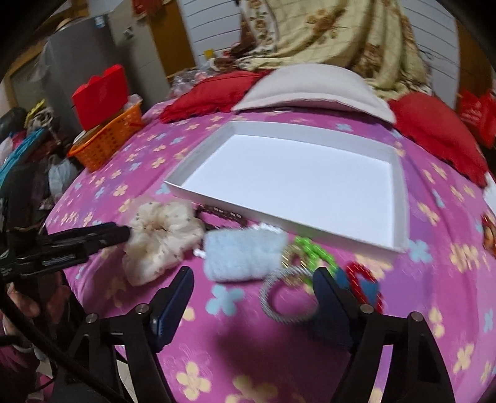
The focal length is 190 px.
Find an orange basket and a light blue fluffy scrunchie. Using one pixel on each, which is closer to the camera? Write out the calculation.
Orange basket: pixel (95, 151), depth ≈ 43.5 cm
Light blue fluffy scrunchie: pixel (238, 255), depth ≈ 16.7 cm
Depths: 16.7 < 43.5
Answer: light blue fluffy scrunchie
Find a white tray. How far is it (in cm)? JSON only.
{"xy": [334, 188], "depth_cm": 24.6}
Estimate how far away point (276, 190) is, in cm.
26.2
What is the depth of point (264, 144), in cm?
34.3
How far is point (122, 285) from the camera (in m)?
0.209
